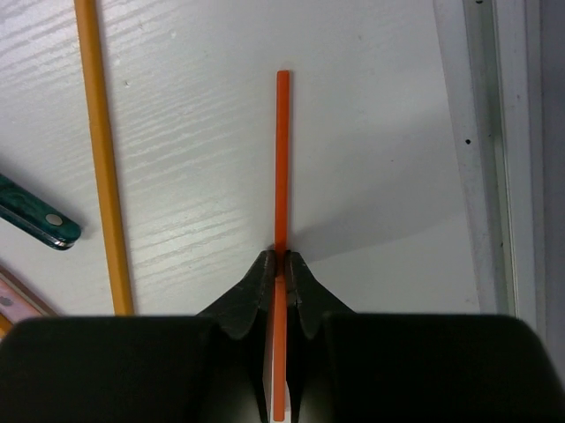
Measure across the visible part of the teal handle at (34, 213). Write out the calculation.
True span ≈ 1.3 cm
Edges: (23, 230), (42, 201)
Span in the image = √((42 - 23)² + (230 - 201)²) = 35 px
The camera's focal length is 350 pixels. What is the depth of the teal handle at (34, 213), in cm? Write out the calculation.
Depth = focal length × true span / span in the image = 350 × 1.3 / 35 = 13.0 cm
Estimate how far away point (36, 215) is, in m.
0.136
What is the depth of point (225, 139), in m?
0.126
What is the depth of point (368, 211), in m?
0.138
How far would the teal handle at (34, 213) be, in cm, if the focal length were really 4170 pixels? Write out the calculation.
Depth = focal length × true span / span in the image = 4170 × 1.3 / 35 = 154.9 cm
